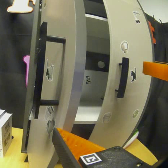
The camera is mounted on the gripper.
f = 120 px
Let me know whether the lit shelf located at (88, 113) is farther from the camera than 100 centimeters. No.
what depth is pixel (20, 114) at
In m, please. 0.665 meters.
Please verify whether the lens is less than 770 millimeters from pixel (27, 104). Yes.
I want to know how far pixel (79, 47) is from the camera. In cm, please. 12.5 centimeters.
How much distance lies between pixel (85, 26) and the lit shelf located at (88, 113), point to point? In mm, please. 459 millimeters.
